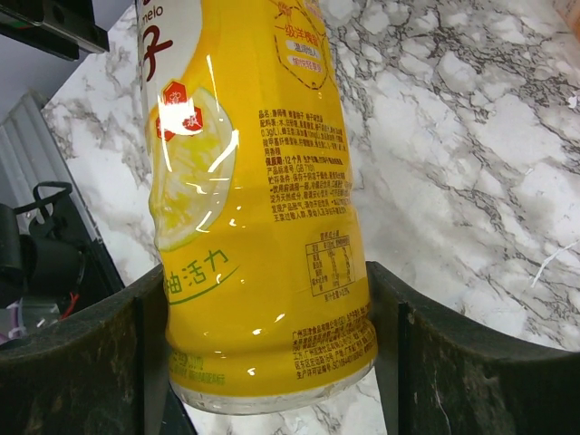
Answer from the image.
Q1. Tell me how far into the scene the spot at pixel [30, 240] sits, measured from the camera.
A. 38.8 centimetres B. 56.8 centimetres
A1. A

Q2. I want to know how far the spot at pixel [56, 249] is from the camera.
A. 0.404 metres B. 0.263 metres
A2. A

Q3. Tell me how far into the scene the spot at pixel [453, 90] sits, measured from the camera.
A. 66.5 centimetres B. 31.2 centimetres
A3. B

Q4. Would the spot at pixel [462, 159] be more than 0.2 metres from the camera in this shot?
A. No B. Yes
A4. B

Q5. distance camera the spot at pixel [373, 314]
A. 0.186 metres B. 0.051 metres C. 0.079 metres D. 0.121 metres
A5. D

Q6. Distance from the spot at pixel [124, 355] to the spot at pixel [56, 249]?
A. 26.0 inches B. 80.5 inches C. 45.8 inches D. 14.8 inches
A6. D

